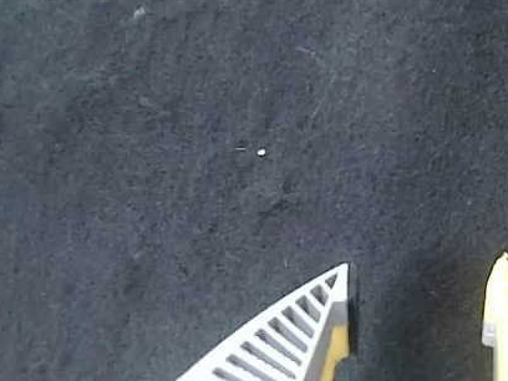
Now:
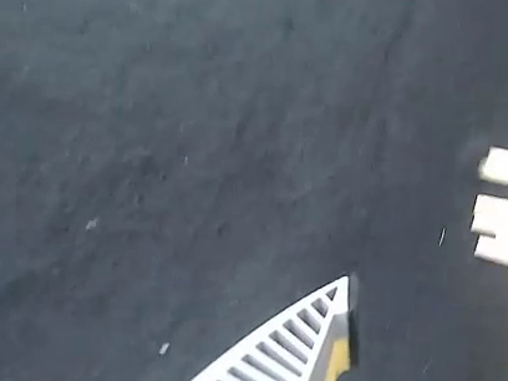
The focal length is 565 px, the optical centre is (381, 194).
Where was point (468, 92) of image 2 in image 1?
out of view
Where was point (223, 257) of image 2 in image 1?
[321, 55]
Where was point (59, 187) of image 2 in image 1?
[111, 7]
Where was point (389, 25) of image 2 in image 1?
out of view
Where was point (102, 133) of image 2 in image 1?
out of view
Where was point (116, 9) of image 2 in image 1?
out of view
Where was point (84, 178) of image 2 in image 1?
out of view
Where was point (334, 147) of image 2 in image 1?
out of view
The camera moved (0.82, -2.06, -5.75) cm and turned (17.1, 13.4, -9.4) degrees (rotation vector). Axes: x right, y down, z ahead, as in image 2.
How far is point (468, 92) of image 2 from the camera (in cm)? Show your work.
Same point in image 1: out of view, so can't triangulate
Depth by eye ≈ 25.3 cm
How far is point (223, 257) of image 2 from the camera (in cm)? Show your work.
Same point in image 1: (321, 55)
Lens distortion: small
Without the rotation = (321, 55) rotated by (-17.1, -13.4, 9.4) degrees = (196, 205)
Parallax in y = 205 − 257 = -52 px
Pixels from centre = 205 − 194 = 11 px
Depth = (focal length × move down − pixels from centre × move ahead) ÷ parallax = (565 × (-2.06) − 11 × (-5.75)) ÷ (-52) = (-1163.9 − (-63.25)) ÷ (-52) = -1100.65 ÷ (-52) = 21.2 cm
